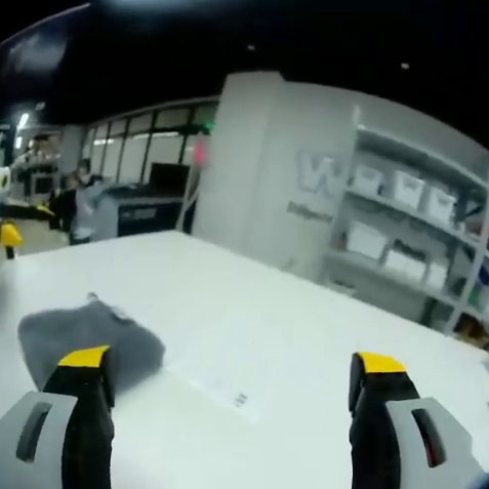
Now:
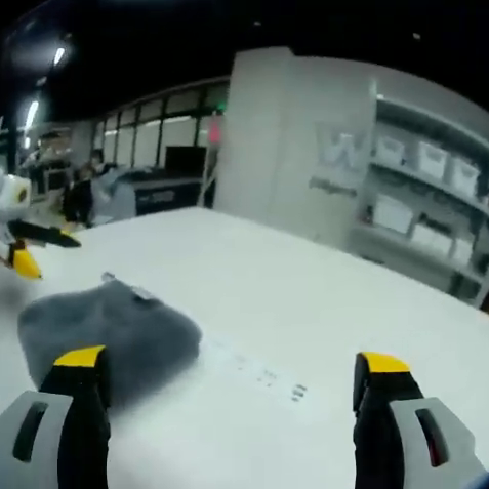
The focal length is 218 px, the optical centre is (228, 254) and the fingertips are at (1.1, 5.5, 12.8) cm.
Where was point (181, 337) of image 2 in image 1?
[149, 352]
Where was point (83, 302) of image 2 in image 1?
[71, 318]
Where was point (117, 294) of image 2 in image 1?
[99, 313]
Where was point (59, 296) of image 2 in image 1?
[54, 312]
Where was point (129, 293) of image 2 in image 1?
[109, 312]
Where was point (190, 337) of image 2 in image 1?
[155, 352]
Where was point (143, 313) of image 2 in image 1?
[119, 329]
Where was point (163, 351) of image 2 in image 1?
[133, 363]
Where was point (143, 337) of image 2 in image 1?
[118, 350]
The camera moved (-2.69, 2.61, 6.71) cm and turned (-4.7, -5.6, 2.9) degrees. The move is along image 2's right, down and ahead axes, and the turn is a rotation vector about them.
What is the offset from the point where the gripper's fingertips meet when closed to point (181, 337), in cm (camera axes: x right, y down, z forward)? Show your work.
Match in image 1: (149, 352)
Lens distortion: too large to triangulate
Estimated depth ≈ 21.8 cm
Right of the camera ≈ -5.0 cm
Down from the camera ≈ 8.9 cm
Offset = (right, down, depth) − fingertips = (-5.0, 8.9, 21.8) − (1.1, 5.5, 12.8) = (-6.1, 3.4, 9.0) cm
Between the fingers? no
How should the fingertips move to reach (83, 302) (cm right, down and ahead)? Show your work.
Match in image 1: (71, 318)
Lens distortion: too large to triangulate
Estimated depth ≈ 21.3 cm
Right of the camera ≈ -17.3 cm
Down from the camera ≈ 5.8 cm
Offset = (right, down, depth) − fingertips = (-17.3, 5.8, 21.3) − (1.1, 5.5, 12.8) = (-18.4, 0.3, 8.5) cm
Between the fingers? no
